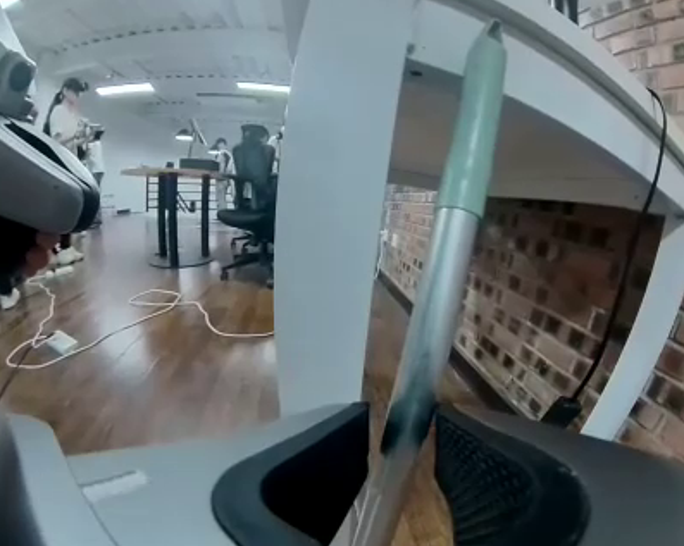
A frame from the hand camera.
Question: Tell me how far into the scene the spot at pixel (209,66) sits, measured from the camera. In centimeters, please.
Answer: 387.5

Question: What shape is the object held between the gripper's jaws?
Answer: It is long, thin and rod-like, narrowing to a small tip at the top.

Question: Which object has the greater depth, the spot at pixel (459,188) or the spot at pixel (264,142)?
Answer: spot at pixel (264,142)

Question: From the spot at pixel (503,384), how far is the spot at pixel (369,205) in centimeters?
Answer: 81.7

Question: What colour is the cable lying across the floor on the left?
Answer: The cable on the floor is white.

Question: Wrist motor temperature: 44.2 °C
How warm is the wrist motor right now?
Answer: 44.2 °C

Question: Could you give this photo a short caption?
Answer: Gripper holding a pen-like stick beside a desk

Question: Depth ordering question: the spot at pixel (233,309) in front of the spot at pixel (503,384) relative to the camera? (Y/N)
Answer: N

